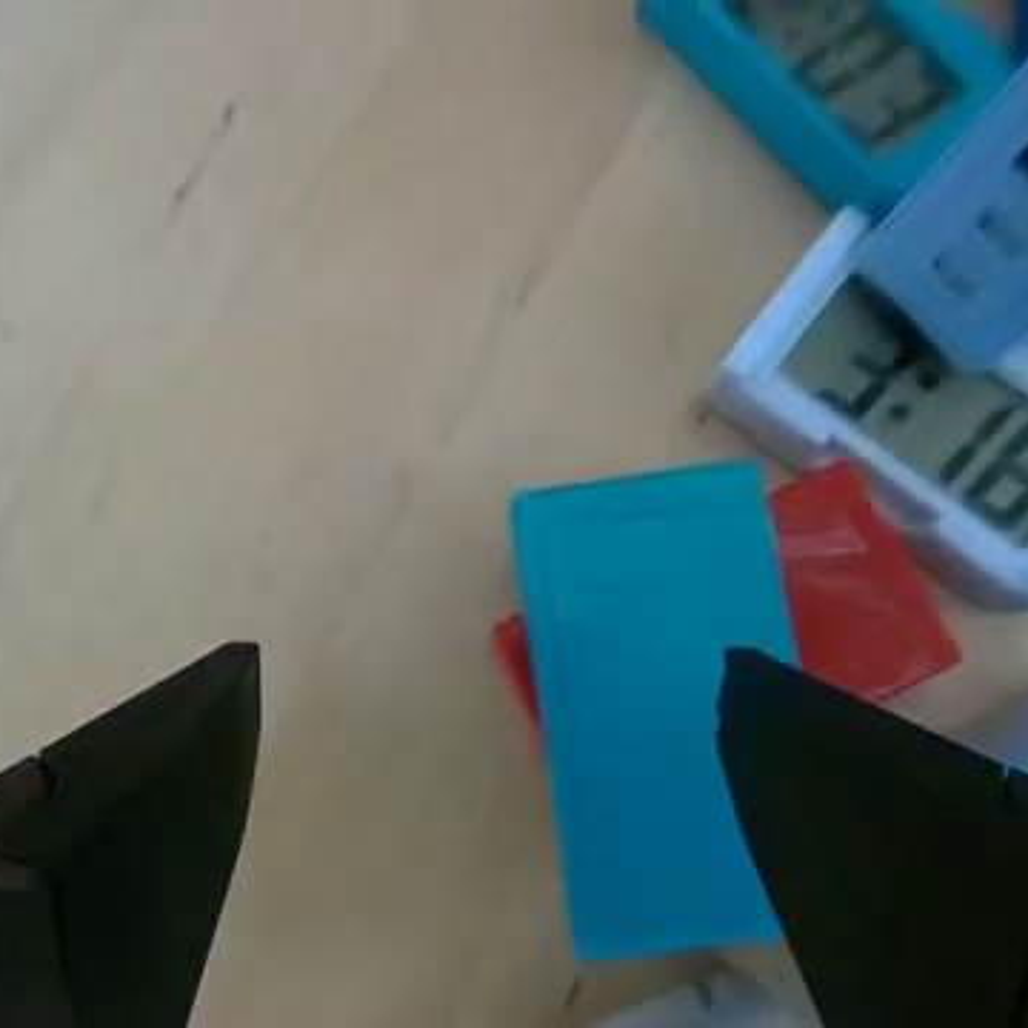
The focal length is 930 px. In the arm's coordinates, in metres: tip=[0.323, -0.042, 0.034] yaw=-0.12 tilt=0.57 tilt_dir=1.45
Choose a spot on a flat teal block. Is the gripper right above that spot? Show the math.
Flat teal block: at (649, 701)
Where the gripper would land: (463, 698)
Gap right in the picture ≈ 0.022 m
Gap up in the picture ≈ -0.001 m
Picture right, in the arm's axes = (cos(yaw), sin(yaw)) = (cos(-0.12), sin(-0.12)) = (0.993, -0.120)
Picture up, in the arm's axes = (-sin(yaw), cos(yaw)) = (0.120, 0.993)
Move = gap right · picture right + gap up · picture up = 0.022 · (0.993, -0.120) + (-0.001) · (0.120, 0.993) = (0.022, -0.004) m
Target = tip + move = (0.323, -0.042) + (0.022, -0.004) = (0.345, -0.046) m
Distance to move = √(0.022² + (-0.004)²) = 0.022 m
Lined up (within 0.02 m)? 0.022 ≥ 0.02, so no
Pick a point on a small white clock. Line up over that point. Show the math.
Small white clock: at (935, 429)
Where the gripper would land: (463, 698)
Gap right in the picture ≈ 0.074 m
Gap up in the picture ≈ 0.041 m
Picture right, in the arm's axes = (cos(yaw), sin(yaw)) = (cos(-0.12), sin(-0.12)) = (0.993, -0.120)
Picture up, in the arm's axes = (-sin(yaw), cos(yaw)) = (0.120, 0.993)
Move = gap right · picture right + gap up · picture up = 0.074 · (0.993, -0.120) + 0.041 · (0.120, 0.993) = (0.078, 0.032) m
Target = tip + move = (0.323, -0.042) + (0.078, 0.032) = (0.401, -0.010) m
Distance to move = √(0.078² + 0.032²) = 0.084 m
Lined up already (within 0.02 m)? 0.084 ≥ 0.02, so no
